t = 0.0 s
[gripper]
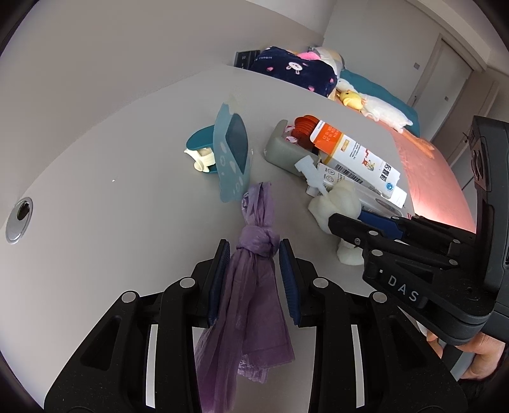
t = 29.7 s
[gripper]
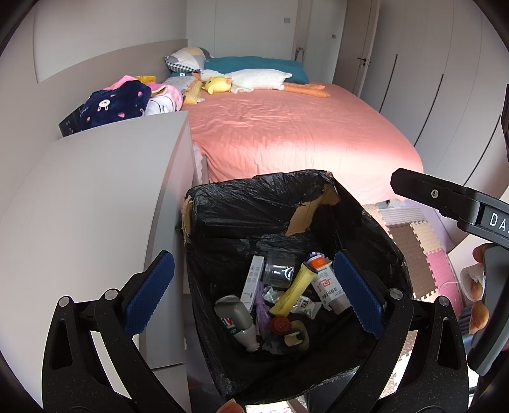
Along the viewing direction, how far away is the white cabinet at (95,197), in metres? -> 0.220 metres
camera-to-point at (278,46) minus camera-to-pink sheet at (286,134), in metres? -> 1.279 metres
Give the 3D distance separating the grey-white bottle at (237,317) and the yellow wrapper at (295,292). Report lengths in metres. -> 0.140 metres
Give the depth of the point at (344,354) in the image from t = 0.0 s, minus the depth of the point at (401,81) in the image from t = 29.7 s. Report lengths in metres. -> -1.419 metres
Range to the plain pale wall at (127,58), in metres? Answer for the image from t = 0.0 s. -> 0.189 metres
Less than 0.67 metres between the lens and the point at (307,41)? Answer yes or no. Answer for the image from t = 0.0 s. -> no
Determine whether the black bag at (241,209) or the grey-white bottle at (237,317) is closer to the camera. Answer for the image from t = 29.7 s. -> the grey-white bottle
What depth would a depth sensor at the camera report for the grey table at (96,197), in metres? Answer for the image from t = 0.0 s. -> 0.145 metres
